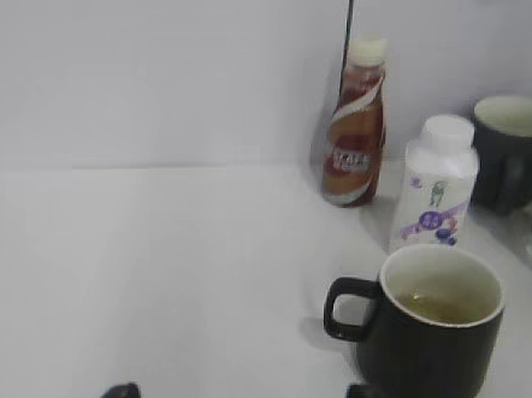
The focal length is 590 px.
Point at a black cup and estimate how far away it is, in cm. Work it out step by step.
Position in the image: (441, 325)
Edges: (327, 299), (493, 347)
Size in the image = √((493 - 327)² + (347 - 299)²) = 173 px
True size ≈ 11.2 cm
Depth = focal length · true size / size in the image = 590 · 11.2 / 173 = 38.2 cm
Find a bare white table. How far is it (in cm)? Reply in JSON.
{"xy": [106, 277], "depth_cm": 53.1}
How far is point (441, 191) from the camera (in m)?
0.491
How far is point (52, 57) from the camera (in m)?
0.587
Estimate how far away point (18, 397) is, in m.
0.432
